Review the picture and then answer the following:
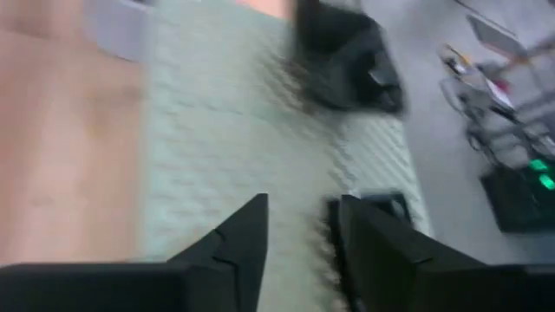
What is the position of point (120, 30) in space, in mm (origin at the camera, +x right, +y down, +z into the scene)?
(-148, -121, 263)

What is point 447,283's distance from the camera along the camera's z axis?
0.049 meters

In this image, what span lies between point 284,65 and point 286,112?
4.0 centimetres

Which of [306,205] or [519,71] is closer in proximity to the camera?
[306,205]

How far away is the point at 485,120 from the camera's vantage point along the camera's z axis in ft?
7.985

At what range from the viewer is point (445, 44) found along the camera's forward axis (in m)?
2.683

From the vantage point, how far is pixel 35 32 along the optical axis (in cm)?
26.4

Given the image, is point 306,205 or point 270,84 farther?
point 270,84

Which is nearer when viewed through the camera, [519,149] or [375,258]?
[375,258]

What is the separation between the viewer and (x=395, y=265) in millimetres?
66

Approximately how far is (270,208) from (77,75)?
0.790 ft

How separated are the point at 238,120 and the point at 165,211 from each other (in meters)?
0.070

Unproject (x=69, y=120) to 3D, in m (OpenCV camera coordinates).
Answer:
(-0.187, -0.035, 0.251)

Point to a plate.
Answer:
(381, 206)

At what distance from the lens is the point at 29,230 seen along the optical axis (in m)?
0.212

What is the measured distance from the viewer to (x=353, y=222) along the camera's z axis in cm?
9.0

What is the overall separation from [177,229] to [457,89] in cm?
290.8

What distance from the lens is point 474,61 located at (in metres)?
2.821
